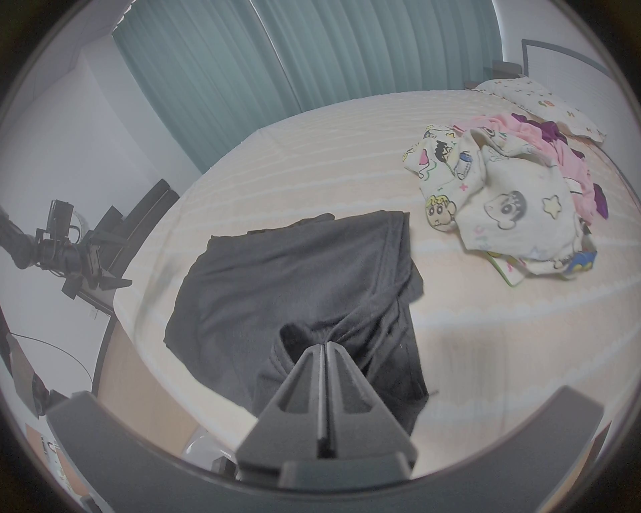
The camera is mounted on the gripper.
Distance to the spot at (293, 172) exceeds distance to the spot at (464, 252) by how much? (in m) 0.218 m
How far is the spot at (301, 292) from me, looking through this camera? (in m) 0.148 m
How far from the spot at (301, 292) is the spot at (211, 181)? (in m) 0.716 m
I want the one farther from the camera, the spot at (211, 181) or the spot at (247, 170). the spot at (211, 181)
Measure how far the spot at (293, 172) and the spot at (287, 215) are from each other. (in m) 0.154 m
